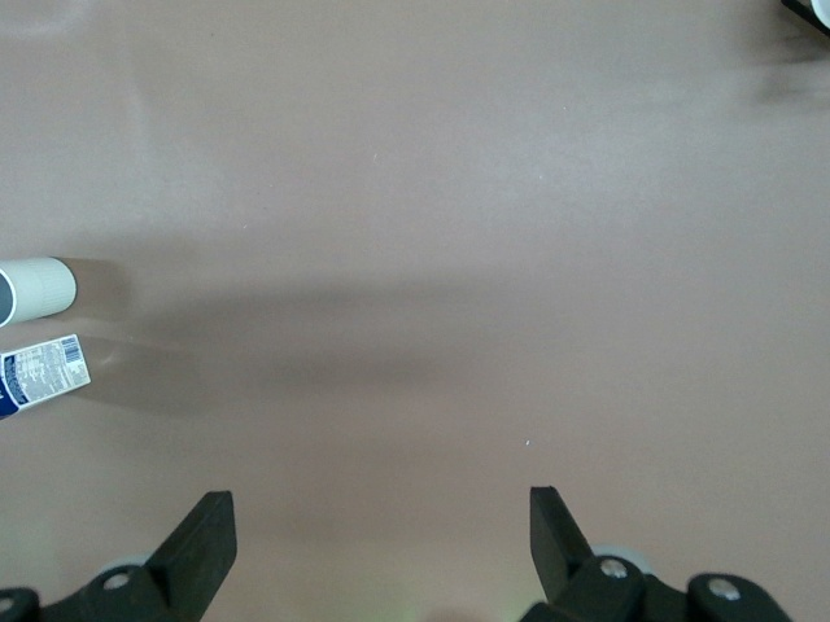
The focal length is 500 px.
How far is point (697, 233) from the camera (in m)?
0.56
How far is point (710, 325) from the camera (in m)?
0.57
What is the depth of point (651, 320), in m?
0.58
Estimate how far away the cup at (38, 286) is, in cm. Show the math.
True size ~ 7.4 cm
Edge pixels: (38, 258), (38, 316)
Size in pixels = 316 - 258 = 58 px
Distance from the camera = focal length * true size / size in pixels = 500 * 7.4 / 58 = 63.8 cm
